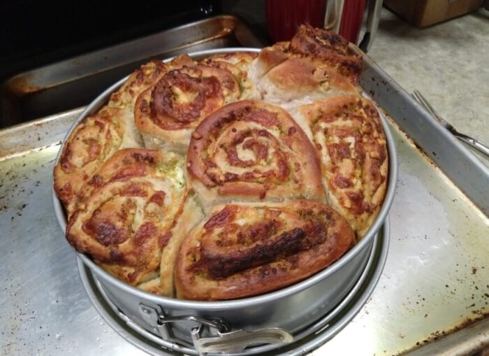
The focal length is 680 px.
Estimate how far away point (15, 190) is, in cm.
64.8
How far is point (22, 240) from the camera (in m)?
0.605
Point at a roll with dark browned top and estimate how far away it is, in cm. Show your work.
Location: (259, 249)
Opposite edges: (175, 271), (348, 225)
Size in pixels = sqrt((348 - 175)^2 + (271 - 225)^2) = 179 px
True size ≈ 12.0 cm
Depth = focal length * true size / size in pixels = 680 * 12.0 / 179 = 45.6 cm
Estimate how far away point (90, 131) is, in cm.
53.0
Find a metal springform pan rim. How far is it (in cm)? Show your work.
Location: (248, 299)
Opposite edges: (55, 210), (376, 229)
Size in pixels = sqrt((376 - 55)^2 + (229 - 210)^2) = 322 px
True size ≈ 21.1 cm
Depth = focal length * true size / size in pixels = 680 * 21.1 / 322 = 44.6 cm
